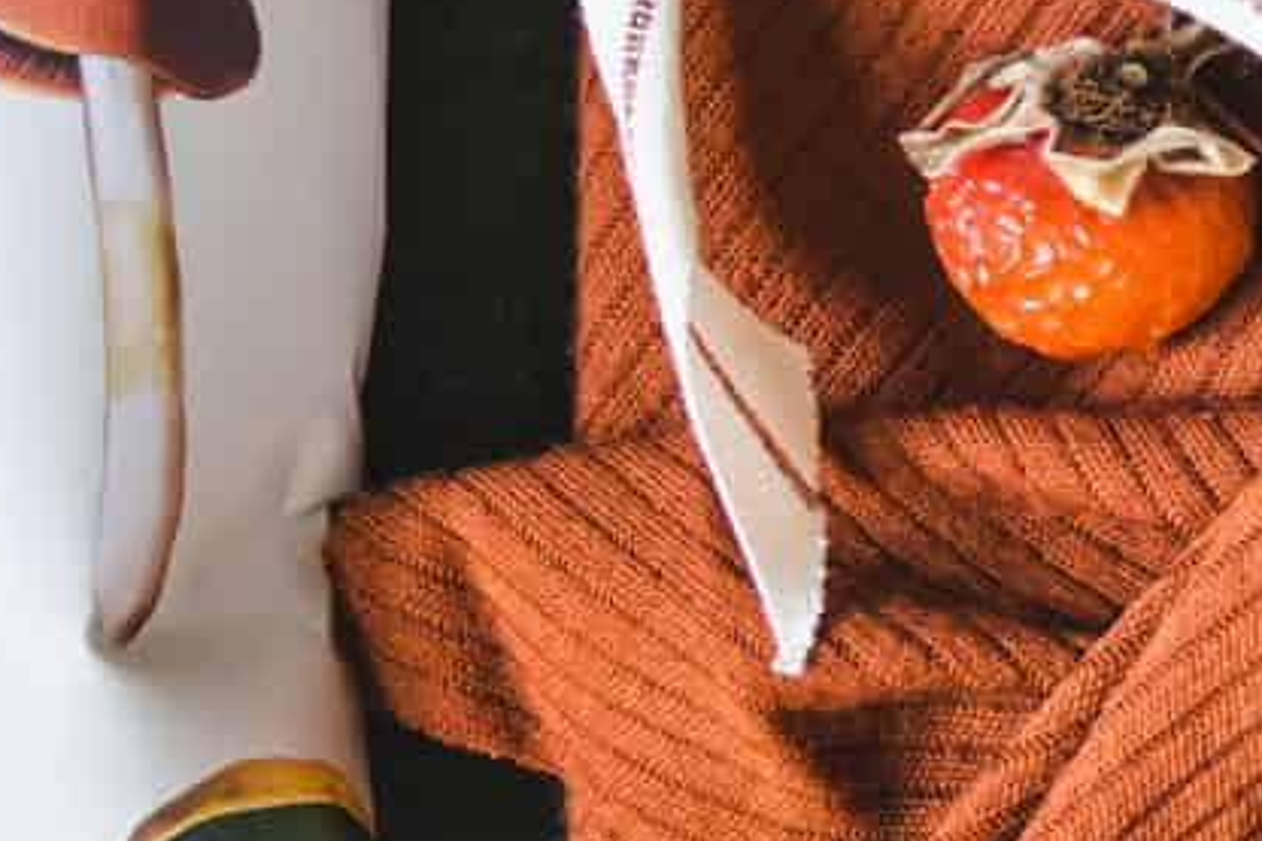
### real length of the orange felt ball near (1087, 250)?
About 0.030 m.

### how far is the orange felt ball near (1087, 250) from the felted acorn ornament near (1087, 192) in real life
About 0.006 m.

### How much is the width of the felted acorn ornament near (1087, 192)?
About 0.030 m.

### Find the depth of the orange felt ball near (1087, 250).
About 0.452 m.

